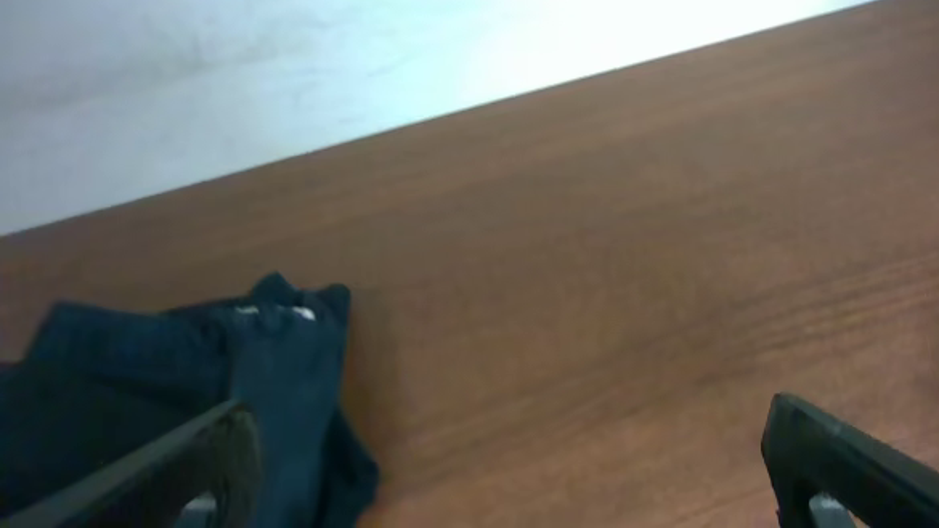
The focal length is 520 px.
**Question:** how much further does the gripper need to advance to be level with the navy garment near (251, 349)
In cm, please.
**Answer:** 17.5

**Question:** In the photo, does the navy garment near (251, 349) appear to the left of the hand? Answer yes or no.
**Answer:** Yes.

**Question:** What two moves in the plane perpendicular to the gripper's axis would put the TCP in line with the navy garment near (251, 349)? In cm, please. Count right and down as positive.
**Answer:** [-15.5, 12.0]

